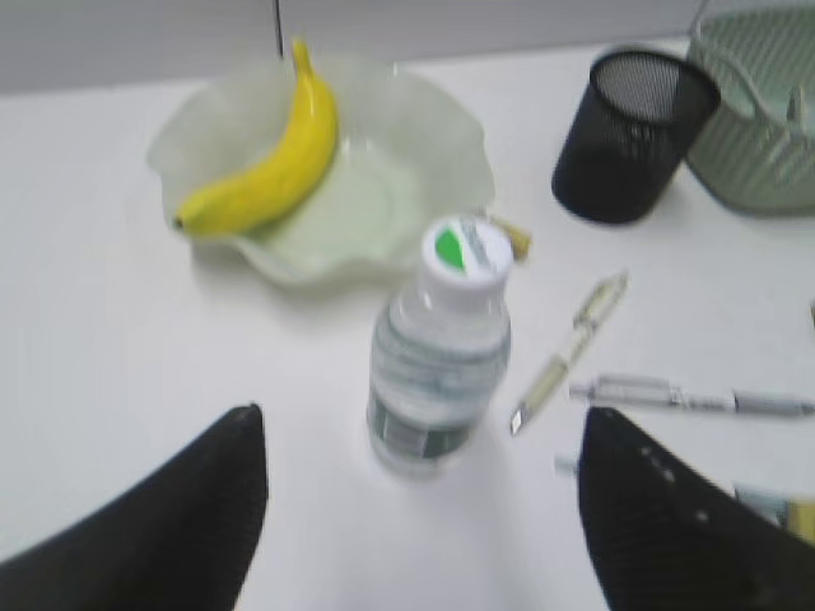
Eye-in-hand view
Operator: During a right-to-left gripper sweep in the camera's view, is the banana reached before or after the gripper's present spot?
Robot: after
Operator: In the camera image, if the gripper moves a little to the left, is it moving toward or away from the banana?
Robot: toward
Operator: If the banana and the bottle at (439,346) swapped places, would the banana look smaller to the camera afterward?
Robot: no
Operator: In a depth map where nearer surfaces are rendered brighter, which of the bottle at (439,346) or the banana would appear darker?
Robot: the banana
